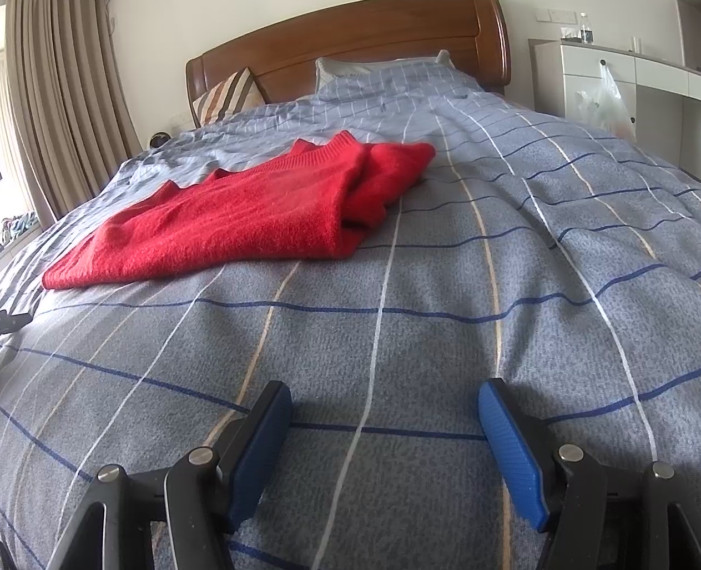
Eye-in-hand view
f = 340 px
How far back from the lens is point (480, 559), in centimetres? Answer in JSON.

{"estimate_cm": 5.5}

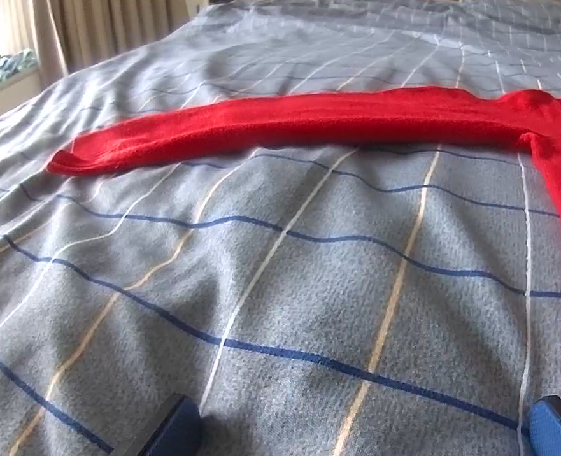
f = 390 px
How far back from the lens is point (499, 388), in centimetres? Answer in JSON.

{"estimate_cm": 8.4}

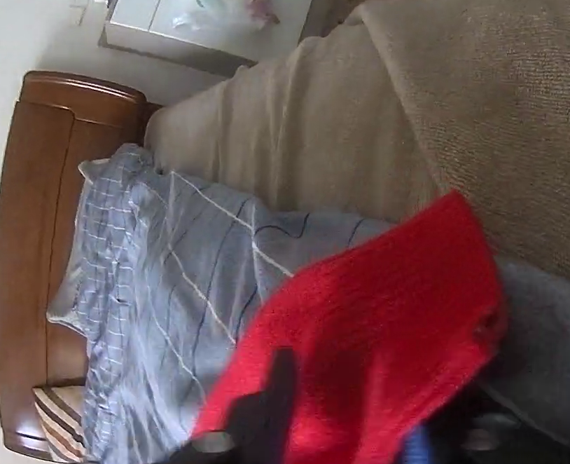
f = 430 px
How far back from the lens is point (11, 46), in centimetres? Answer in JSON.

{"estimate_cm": 141.2}

